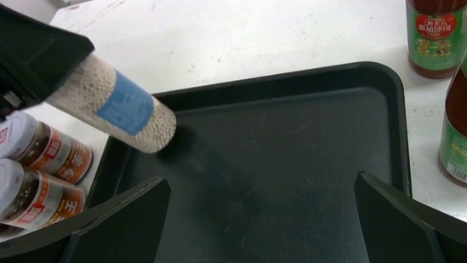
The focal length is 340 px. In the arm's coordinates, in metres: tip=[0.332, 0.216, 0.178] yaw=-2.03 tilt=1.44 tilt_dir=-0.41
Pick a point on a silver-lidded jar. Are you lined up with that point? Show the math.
Silver-lidded jar: at (56, 152)
Going straight down, the gripper lands at: (339, 257)
Offset right in the picture ≈ -0.308 m
Offset up in the picture ≈ 0.134 m
Picture right, in the arm's axes = (cos(yaw), sin(yaw)) = (cos(-2.03), sin(-2.03)) = (-0.443, -0.896)
Picture up, in the arm's axes = (-sin(yaw), cos(yaw)) = (0.896, -0.443)
Move = offset right · picture right + offset up · picture up = -0.308 · (-0.443, -0.896) + 0.134 · (0.896, -0.443) = (0.257, 0.217) m
New position = tip + move = (0.332, 0.216) + (0.257, 0.217) = (0.589, 0.433) m
Distance to move = √(0.257² + 0.217²) = 0.336 m
Lined up (within 0.02 m)? 0.336 ≥ 0.02, so no
